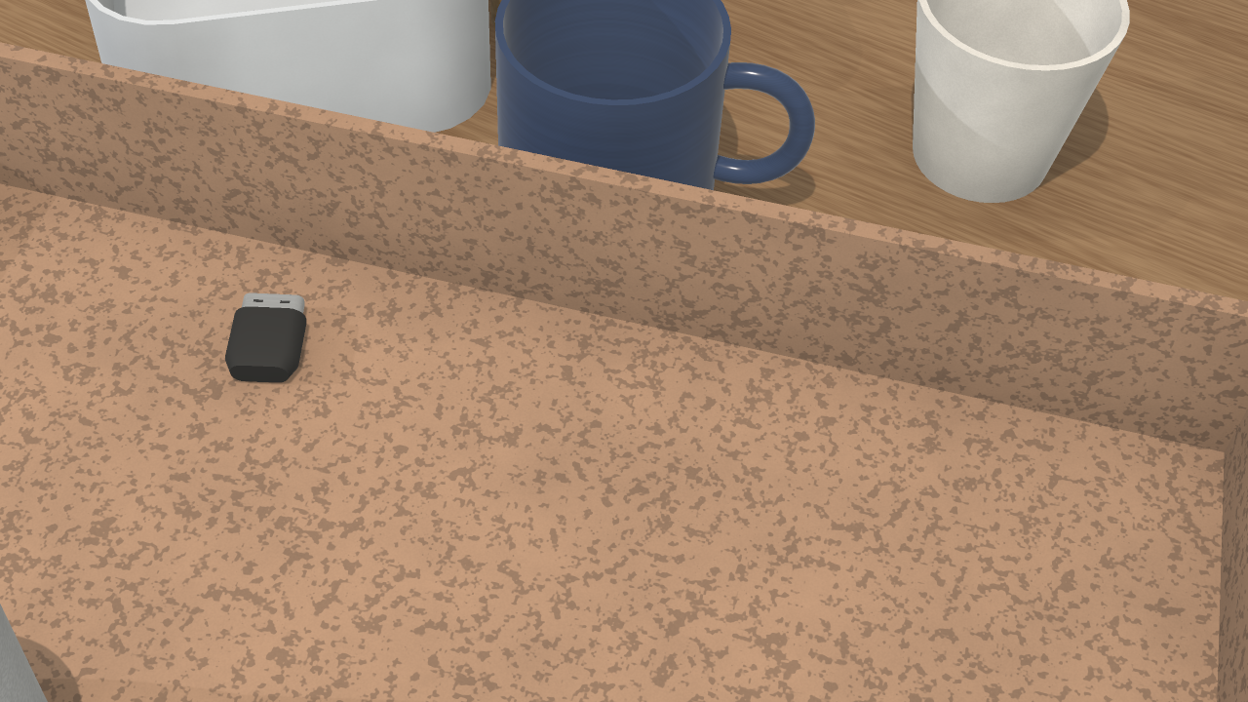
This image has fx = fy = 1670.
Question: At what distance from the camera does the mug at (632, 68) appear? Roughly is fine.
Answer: Maybe 70 cm.

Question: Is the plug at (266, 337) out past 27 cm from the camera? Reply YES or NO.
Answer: YES

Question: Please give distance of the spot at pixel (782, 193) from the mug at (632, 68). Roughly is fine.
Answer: That's roughly 8 cm.

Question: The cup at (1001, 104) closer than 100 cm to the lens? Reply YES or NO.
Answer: YES

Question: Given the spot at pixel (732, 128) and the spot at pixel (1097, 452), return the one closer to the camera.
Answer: That would be the spot at pixel (1097, 452).

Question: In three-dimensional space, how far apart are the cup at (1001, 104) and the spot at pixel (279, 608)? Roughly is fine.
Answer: ~33 cm

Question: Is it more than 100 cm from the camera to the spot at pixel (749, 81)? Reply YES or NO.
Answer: NO

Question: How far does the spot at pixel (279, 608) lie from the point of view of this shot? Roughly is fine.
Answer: Roughly 56 cm from the viewpoint.

